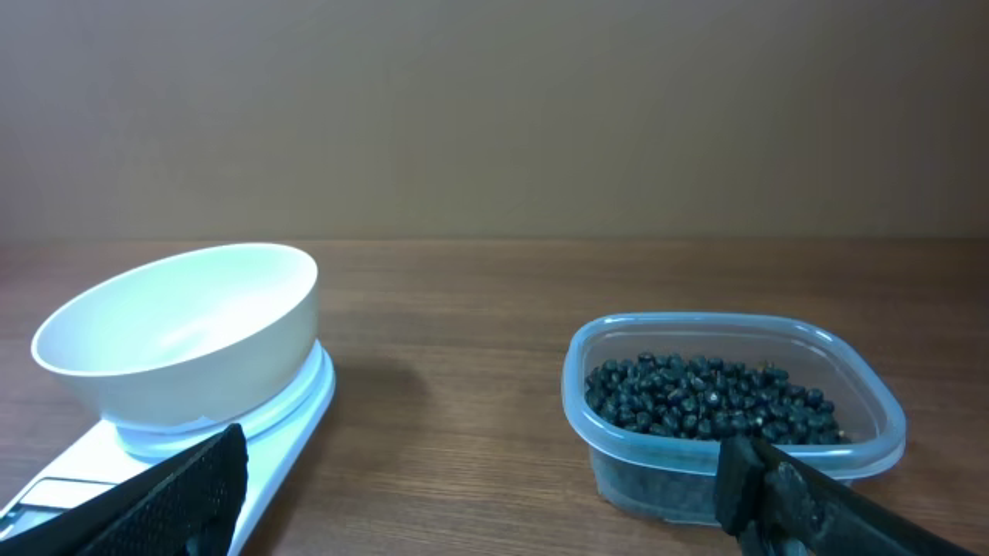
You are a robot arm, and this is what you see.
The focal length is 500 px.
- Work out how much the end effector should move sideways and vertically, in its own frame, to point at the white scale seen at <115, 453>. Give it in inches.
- 9.4 inches to the left / 6.4 inches down
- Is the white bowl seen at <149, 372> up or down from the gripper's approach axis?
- down
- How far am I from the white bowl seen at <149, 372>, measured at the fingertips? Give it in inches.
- 9.5 inches
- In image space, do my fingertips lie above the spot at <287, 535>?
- yes
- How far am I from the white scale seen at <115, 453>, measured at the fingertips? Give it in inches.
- 13.2 inches
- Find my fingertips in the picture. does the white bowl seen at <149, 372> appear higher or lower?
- higher
